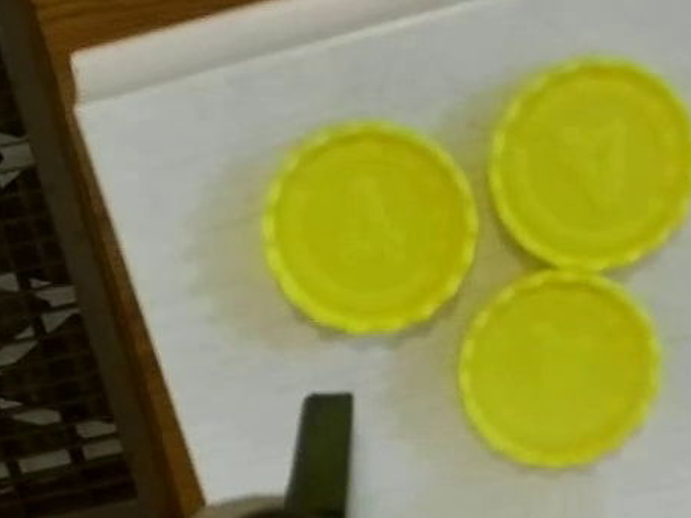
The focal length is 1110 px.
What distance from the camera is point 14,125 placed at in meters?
0.821

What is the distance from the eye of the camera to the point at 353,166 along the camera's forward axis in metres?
0.165

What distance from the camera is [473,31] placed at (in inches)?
6.50

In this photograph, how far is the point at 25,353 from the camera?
872 mm

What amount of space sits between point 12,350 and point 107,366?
73 millimetres

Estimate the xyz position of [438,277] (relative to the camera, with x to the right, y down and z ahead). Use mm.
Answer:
(14, 3, 169)

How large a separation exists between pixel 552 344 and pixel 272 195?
49mm

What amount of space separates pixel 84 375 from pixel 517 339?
2.445ft

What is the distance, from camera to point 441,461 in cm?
18.1

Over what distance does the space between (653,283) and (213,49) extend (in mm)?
77

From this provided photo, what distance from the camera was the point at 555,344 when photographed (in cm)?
17.2

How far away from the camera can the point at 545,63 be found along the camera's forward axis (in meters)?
0.166

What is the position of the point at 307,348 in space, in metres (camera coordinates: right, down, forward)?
(-0.006, 0.014, 0.176)

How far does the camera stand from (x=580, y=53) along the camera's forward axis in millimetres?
166

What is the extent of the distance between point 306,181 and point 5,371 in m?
0.761

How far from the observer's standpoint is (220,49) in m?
0.167

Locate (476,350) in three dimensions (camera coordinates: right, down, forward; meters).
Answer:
(0.020, 0.014, 0.171)

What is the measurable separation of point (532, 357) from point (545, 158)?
3.1 cm
